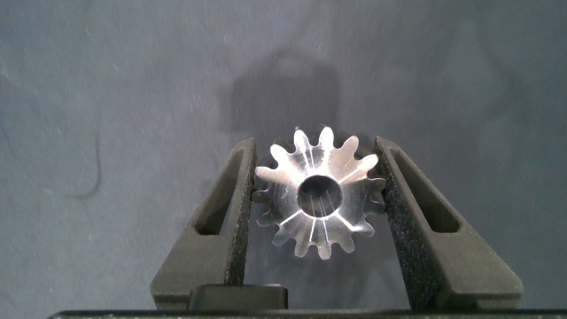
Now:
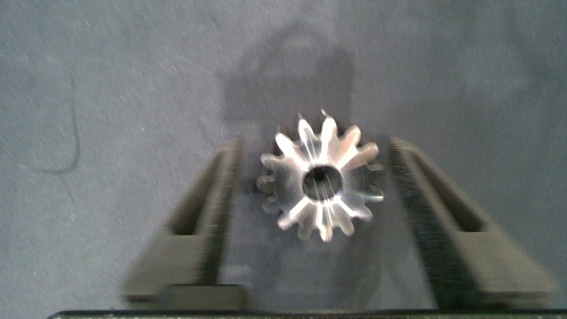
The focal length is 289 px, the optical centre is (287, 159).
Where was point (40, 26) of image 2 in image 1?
[73, 69]
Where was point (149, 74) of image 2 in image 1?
[167, 111]
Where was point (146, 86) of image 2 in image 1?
[165, 121]
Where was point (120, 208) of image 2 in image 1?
[136, 230]
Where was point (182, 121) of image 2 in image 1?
[196, 153]
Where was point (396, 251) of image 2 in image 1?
[387, 270]
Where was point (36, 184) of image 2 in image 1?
[59, 208]
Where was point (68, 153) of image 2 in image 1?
[90, 180]
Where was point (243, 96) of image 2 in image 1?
[251, 131]
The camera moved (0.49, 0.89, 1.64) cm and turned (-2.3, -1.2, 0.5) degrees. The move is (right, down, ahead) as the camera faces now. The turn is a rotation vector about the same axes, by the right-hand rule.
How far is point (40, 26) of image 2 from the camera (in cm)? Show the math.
In image 1: (73, 69)
Lens distortion: small
Corrected for the turn = (73, 69) rotated by (2.3, 1.2, -0.5) degrees = (79, 59)
Disparity in x = 79 - 40 = 39 px
Pixels from centre = 79 - 287 = -208 px
Depth = (focal length * move right - pixels from centre * move ahead) / disparity = (289 * 0.49 - (-208) * 1.64) / 39 = (141.61 - (-341.12)) / 39 = 482.73 / 39 = 12.4 cm
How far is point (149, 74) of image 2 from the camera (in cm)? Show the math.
In image 1: (167, 111)
Lens distortion: small
Corrected for the turn = (167, 111) rotated by (2.3, 1.2, -0.5) degrees = (173, 100)
Disparity in y = 100 - 74 = 26 px
Pixels from centre = 100 - 159 = -59 px
Depth = (focal length * move down - pixels from centre * move ahead) / disparity = (289 * 0.89 - (-59) * 1.64) / 26 = (257.21 - (-96.76)) / 26 = 353.97 / 26 = 13.6 cm
